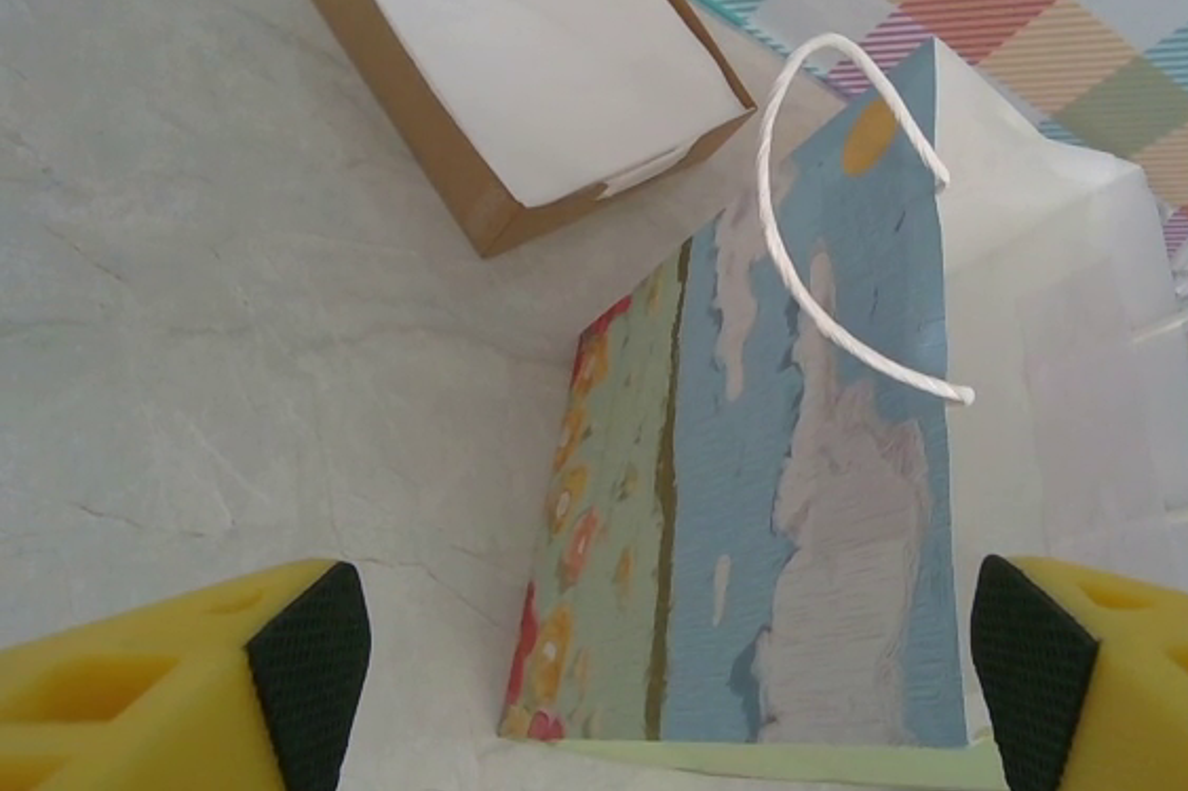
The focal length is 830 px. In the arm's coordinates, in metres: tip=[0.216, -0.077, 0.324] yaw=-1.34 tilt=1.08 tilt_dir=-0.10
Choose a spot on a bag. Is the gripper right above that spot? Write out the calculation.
Bag: at (775, 513)
Where the gripper would land: (252, 721)
Error right in the picture: about 0.103 m
Error up in the picture: about 0.050 m
Picture right, in the arm's axes = (cos(yaw), sin(yaw)) = (cos(-1.34), sin(-1.34)) = (0.229, -0.973)
Picture up, in the arm's axes = (-sin(yaw), cos(yaw)) = (0.973, 0.229)
Move = error right * picture right + error up * picture up = 0.103 * (0.229, -0.973) + 0.050 * (0.973, 0.229) = (0.072, -0.089) m
Goal = tip + move = (0.216, -0.077) + (0.072, -0.089) = (0.288, -0.166) m
Distance to move = sqrt(0.072^2 + (-0.089)^2) = 0.114 m
Lined up (within 0.02 m)? 0.114 >= 0.02, so no
